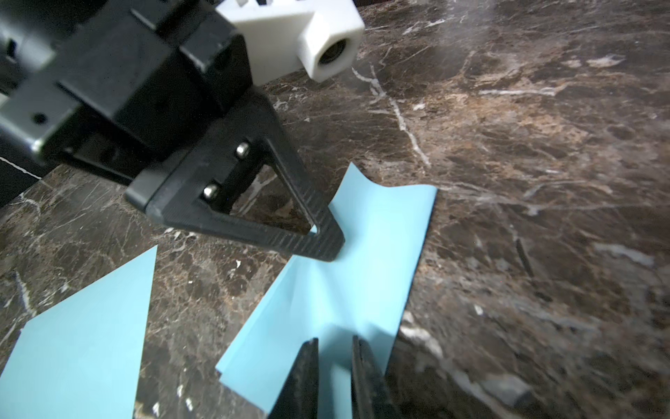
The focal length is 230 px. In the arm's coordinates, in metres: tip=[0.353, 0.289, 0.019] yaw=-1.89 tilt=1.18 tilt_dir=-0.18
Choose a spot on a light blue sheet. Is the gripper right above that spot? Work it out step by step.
Light blue sheet: at (336, 300)
Where the gripper would land: (339, 354)
Offset right in the image ~ -0.001 m
Offset up in the image ~ 0.022 m
Image right, in the arm's axes = (cos(yaw), sin(yaw)) = (cos(-1.89), sin(-1.89)) = (-0.314, -0.949)
Image up, in the arm's axes = (-sin(yaw), cos(yaw)) = (0.949, -0.314)
Move = offset right * image right + offset up * image up = -0.001 * (-0.314, -0.949) + 0.022 * (0.949, -0.314) = (0.021, -0.006) m
Target = tip + move = (0.353, 0.289) + (0.021, -0.006) = (0.374, 0.283) m
Length of the move = sqrt(0.021**2 + (-0.006)**2) = 0.022 m
Lined up (within 0.02 m)? 0.022 >= 0.02, so no
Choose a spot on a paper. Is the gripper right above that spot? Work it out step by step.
Paper: at (71, 373)
Where the gripper would land: (339, 354)
Offset right in the image ~ -0.175 m
Offset up in the image ~ -0.001 m
Image right, in the arm's axes = (cos(yaw), sin(yaw)) = (cos(-1.89), sin(-1.89)) = (-0.314, -0.949)
Image up, in the arm's axes = (-sin(yaw), cos(yaw)) = (0.949, -0.314)
Move = offset right * image right + offset up * image up = -0.175 * (-0.314, -0.949) + (-0.001) * (0.949, -0.314) = (0.054, 0.166) m
Target = tip + move = (0.353, 0.289) + (0.054, 0.166) = (0.407, 0.455) m
Length of the move = sqrt(0.054**2 + 0.166**2) = 0.175 m
Lined up (within 0.02 m)? 0.175 >= 0.02, so no
